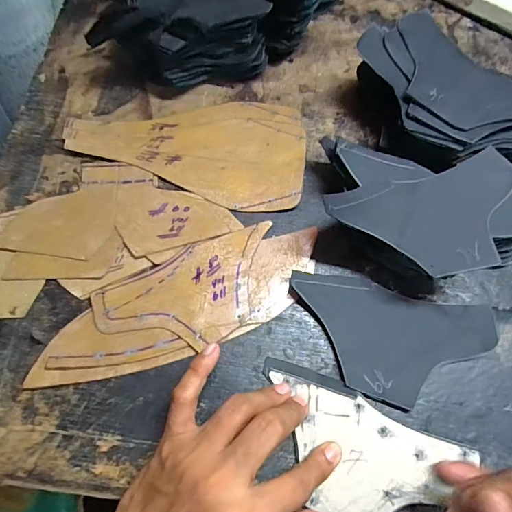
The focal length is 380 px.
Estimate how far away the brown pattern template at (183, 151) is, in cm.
34.0
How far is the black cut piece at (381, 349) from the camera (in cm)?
27.8
